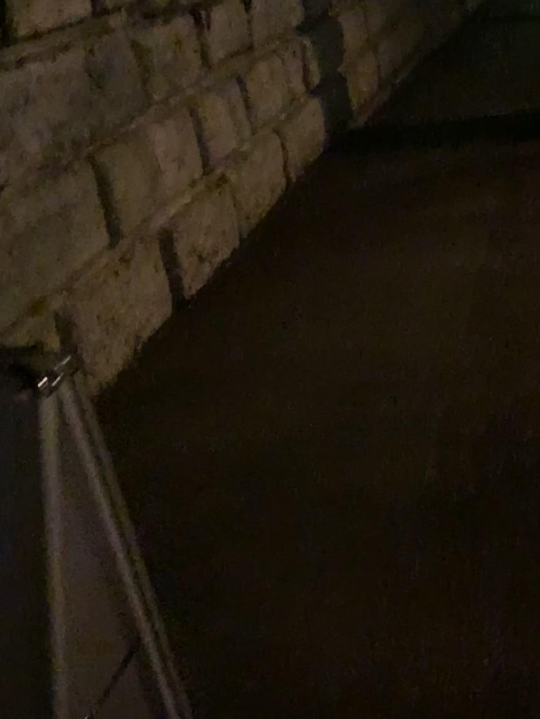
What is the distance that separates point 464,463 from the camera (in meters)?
3.11

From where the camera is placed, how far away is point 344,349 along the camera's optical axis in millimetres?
4044

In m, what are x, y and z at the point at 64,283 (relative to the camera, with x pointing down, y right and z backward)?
(-0.28, -0.75, -3.68)

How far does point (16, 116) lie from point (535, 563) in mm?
2233

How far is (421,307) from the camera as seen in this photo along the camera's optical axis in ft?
14.3

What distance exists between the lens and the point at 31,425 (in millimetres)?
1021

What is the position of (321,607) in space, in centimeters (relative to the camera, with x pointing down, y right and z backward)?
(59, 12, -251)

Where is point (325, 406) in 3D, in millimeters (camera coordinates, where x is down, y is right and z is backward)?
(165, 196, -3590)

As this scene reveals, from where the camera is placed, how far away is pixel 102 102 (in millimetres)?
4102

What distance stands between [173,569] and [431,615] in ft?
2.28

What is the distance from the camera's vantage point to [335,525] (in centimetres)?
285

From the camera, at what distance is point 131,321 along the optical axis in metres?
4.24

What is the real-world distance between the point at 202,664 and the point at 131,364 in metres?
1.93

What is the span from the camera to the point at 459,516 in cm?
283

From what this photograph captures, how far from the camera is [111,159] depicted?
13.6ft
